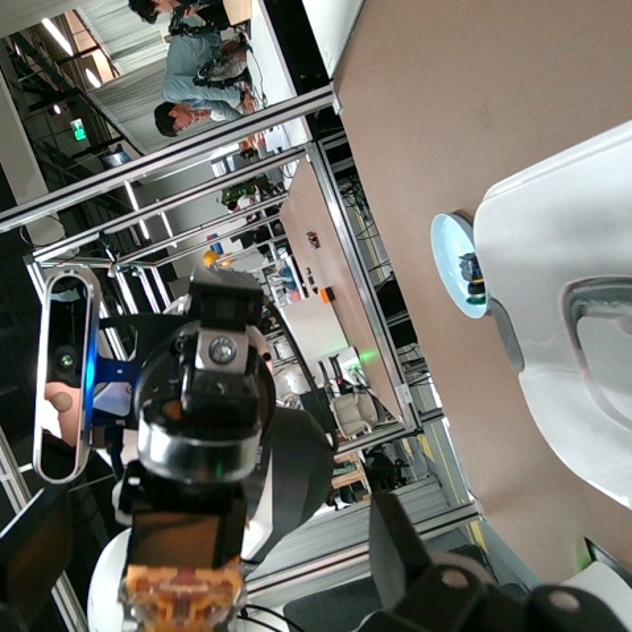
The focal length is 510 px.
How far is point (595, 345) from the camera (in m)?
0.305
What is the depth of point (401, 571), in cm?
11.4
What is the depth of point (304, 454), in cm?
41.9
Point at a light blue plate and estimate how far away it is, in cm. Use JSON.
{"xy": [453, 242], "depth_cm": 83.7}
